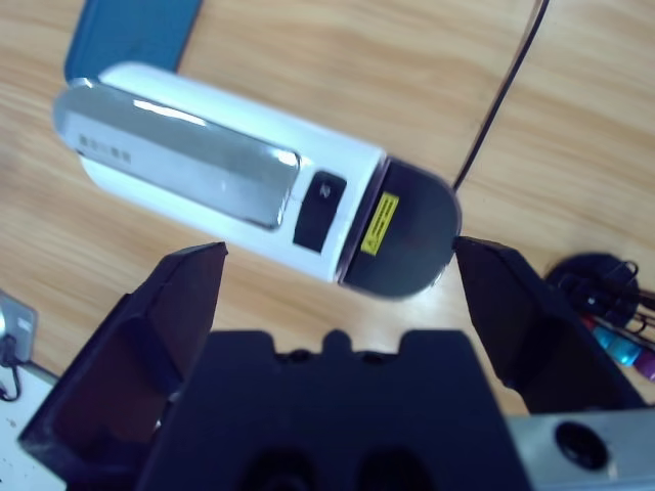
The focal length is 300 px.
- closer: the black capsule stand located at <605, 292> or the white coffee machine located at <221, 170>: white coffee machine
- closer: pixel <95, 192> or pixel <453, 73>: pixel <453, 73>
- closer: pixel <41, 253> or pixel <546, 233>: pixel <546, 233>
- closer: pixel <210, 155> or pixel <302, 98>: pixel <210, 155>
